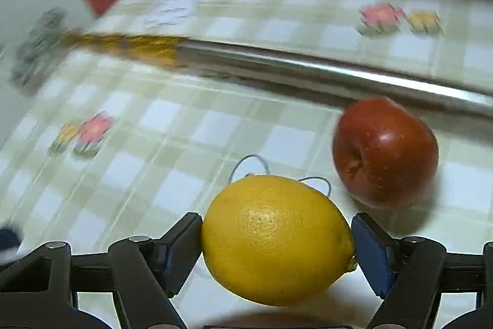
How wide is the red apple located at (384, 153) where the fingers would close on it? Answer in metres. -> 0.065 m or so.
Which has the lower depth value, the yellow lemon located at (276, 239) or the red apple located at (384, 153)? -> The nearer one is the yellow lemon.
